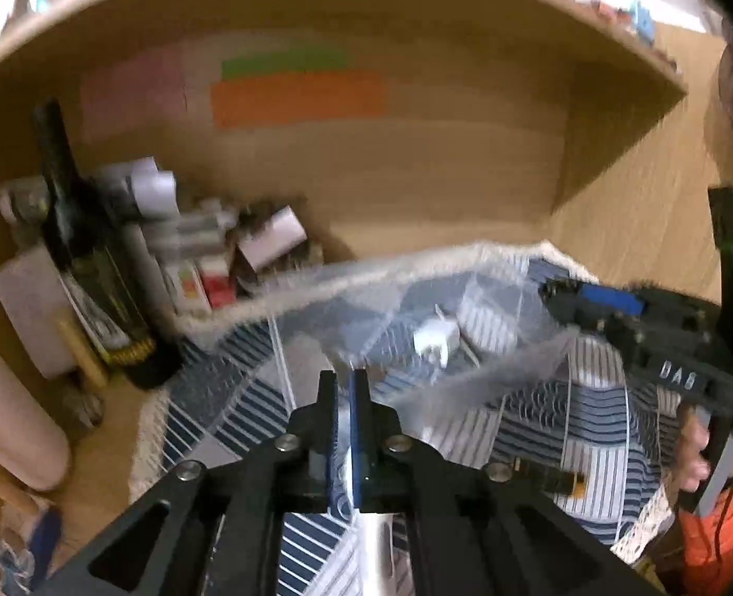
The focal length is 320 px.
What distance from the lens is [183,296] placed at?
0.296 m

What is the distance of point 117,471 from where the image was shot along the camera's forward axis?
19.1 cm

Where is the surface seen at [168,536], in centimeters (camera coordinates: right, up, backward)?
(-3.8, -4.7, -4.1)

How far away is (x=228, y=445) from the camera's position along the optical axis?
229 mm

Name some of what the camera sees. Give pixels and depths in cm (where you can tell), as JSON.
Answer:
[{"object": "clear bin", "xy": [483, 374]}, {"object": "white plug", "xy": [434, 338], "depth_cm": 29.6}]

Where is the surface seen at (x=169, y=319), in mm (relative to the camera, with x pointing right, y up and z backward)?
(-208, -23, -295)

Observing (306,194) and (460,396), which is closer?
(460,396)

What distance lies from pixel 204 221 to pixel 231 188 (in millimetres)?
98

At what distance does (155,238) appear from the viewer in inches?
9.82

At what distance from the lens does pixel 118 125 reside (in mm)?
252

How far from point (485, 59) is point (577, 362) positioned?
39.4 cm

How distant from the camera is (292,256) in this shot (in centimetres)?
35.5

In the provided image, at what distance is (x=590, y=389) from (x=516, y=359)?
14.5cm

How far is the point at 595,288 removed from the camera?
179mm

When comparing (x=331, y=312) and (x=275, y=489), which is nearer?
(x=275, y=489)

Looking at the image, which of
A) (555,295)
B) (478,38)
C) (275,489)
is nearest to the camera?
(275,489)

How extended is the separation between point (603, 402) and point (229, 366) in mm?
391

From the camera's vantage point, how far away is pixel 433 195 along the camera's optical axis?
43.0cm
